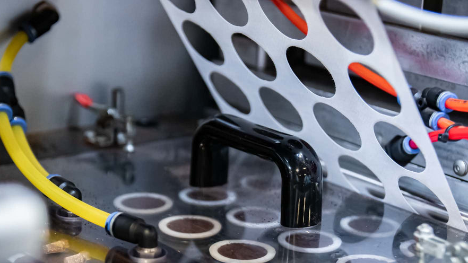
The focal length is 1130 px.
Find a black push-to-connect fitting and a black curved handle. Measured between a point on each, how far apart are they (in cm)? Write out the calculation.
Black push-to-connect fitting: pixel (133, 230), depth ≈ 69.6 cm
Black curved handle: pixel (266, 148), depth ≈ 74.5 cm
Offset in the image plane ≈ 10.0 cm
Depth offset = 74.5 - 69.6 = 4.9 cm
Distance = √(offset in the image plane² + depth offset²) = √(10.0² + 4.9²) = 11.1 cm
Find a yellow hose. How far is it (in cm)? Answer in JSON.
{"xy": [42, 180], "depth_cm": 75.4}
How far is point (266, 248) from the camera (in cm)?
73.5
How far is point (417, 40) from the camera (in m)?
0.80
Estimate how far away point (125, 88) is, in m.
0.97
